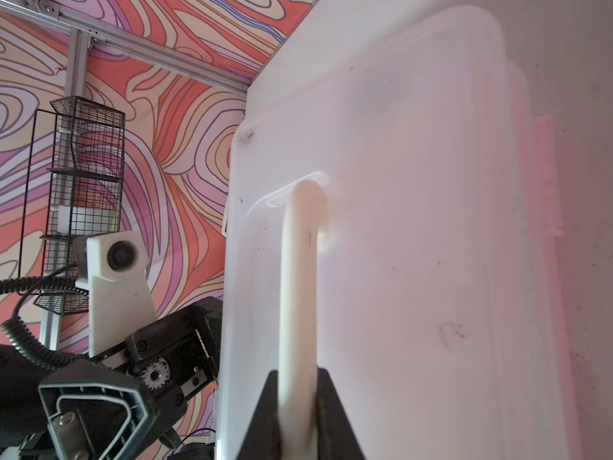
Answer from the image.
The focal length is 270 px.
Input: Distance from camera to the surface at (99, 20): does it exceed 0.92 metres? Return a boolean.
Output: False
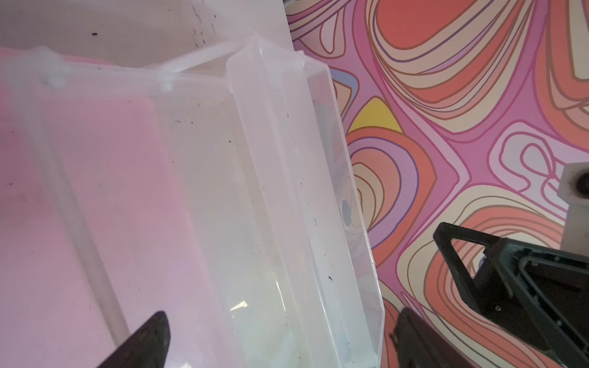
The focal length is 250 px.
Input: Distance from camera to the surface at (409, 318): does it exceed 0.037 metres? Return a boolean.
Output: True
